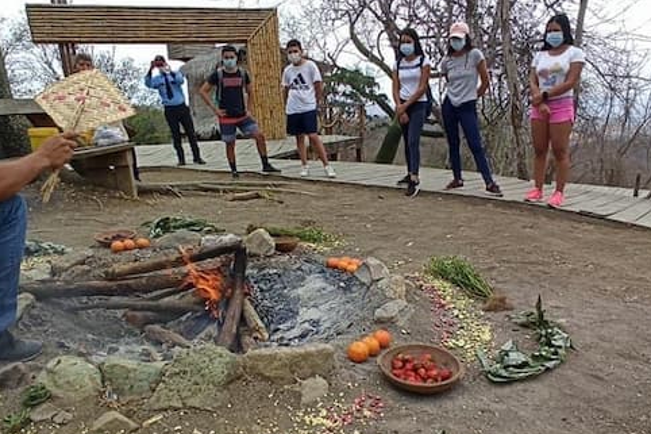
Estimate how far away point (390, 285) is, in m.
2.963
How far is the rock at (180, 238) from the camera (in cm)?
404.5
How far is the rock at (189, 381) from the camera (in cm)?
204.3
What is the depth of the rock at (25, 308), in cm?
264.5
